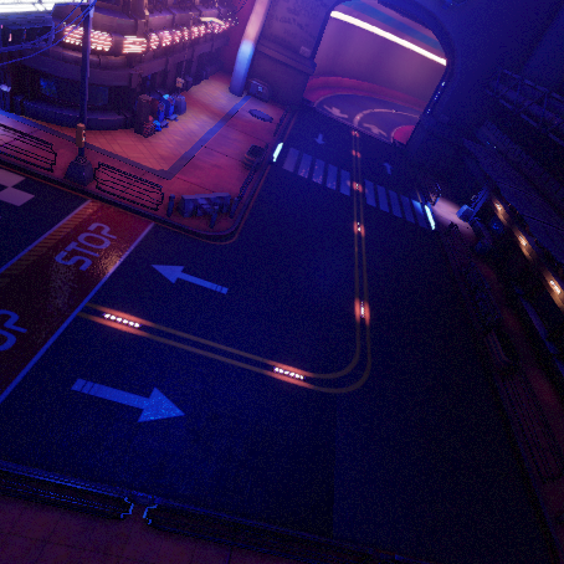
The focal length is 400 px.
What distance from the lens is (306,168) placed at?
28.6m

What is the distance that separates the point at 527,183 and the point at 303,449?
73.6 feet

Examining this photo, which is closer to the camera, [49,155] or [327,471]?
[327,471]

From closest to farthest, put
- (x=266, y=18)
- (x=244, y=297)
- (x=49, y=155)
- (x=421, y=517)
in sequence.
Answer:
(x=421, y=517) < (x=244, y=297) < (x=49, y=155) < (x=266, y=18)

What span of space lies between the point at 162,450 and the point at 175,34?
23.3 metres

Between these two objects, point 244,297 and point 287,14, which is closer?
point 244,297

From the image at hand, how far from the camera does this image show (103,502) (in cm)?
909

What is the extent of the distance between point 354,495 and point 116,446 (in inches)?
254

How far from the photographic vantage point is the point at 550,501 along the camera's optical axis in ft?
41.6

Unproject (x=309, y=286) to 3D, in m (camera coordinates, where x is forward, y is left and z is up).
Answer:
(17.92, -1.35, -0.21)

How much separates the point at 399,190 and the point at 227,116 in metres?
14.6

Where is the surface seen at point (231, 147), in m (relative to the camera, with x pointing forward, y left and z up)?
(26.29, 3.10, 8.70)

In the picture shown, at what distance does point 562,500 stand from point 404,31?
6491cm

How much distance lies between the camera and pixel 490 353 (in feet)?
58.9

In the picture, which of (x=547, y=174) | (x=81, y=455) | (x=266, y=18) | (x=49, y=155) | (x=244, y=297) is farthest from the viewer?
(x=266, y=18)

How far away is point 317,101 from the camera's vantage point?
45575 mm

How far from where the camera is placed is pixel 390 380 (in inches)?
589

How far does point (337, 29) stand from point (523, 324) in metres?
42.8

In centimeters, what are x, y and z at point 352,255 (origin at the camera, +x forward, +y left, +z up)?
(2134, -391, 144)

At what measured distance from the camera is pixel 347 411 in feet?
43.3

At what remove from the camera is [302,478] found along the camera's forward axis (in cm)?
1097

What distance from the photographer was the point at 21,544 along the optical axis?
26.9ft

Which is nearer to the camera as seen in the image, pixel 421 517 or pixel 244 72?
pixel 421 517
